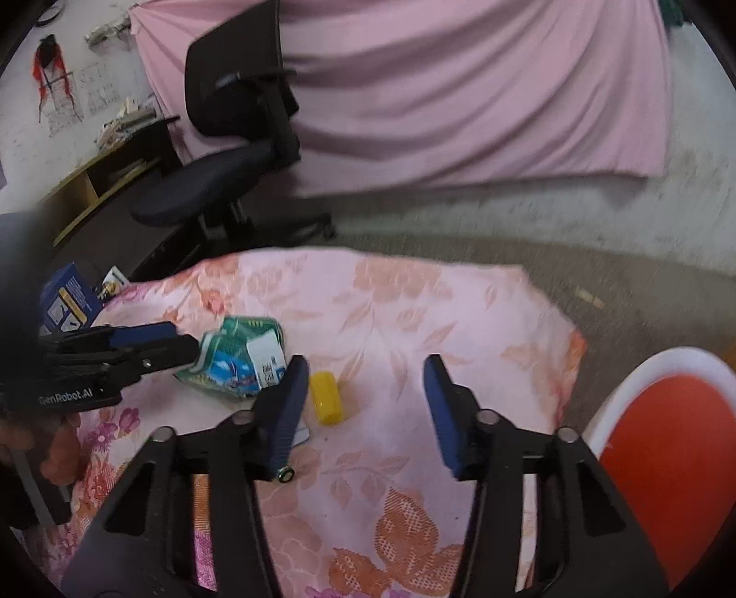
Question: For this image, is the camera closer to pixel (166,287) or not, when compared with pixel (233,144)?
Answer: Yep

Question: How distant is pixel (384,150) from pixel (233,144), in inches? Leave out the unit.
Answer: 21.6

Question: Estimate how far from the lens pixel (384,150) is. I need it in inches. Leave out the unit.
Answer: 31.9

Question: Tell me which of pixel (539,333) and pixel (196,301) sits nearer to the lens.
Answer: pixel (539,333)

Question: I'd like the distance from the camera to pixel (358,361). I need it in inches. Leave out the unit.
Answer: 6.7

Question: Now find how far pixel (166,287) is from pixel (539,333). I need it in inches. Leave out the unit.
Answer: 14.0

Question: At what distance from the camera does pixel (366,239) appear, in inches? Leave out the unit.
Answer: 44.2

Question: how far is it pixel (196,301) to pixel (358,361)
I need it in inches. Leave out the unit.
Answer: 6.6

